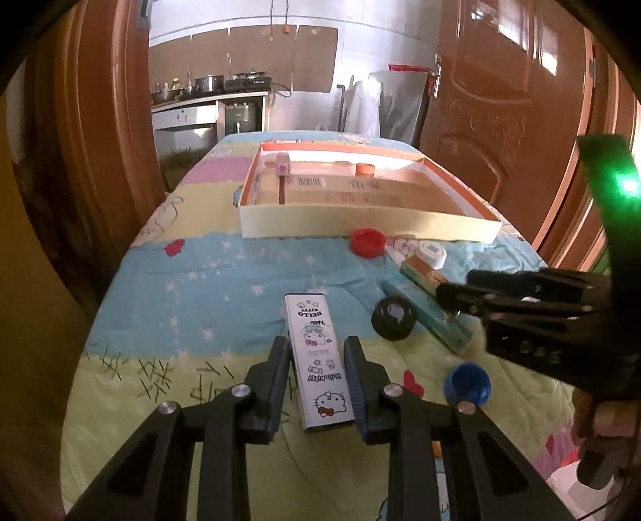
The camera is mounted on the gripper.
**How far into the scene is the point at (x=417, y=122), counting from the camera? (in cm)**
Maybe 104.7 cm.

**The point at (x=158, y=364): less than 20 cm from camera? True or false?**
true

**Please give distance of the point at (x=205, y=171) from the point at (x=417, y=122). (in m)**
Just about 1.218 m.

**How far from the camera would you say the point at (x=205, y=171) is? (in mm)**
Close to 332 mm.

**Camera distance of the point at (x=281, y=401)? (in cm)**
7.5 cm.

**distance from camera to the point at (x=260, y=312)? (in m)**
The point at (x=260, y=312) sits about 0.159 m away.

